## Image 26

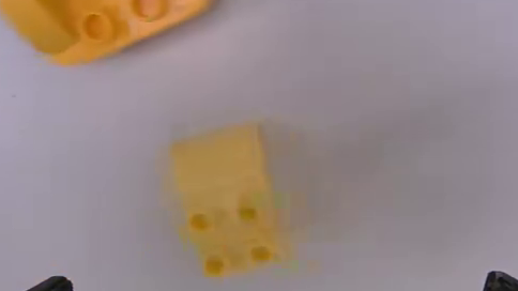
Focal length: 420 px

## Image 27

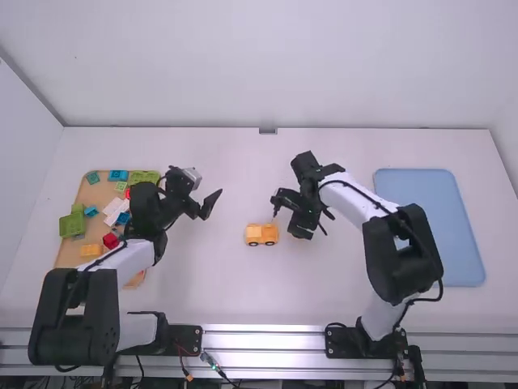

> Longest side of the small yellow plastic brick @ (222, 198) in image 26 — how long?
It's 0.050 m long.
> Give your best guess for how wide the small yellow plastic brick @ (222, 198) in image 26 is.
Somewhere near 0.031 m.
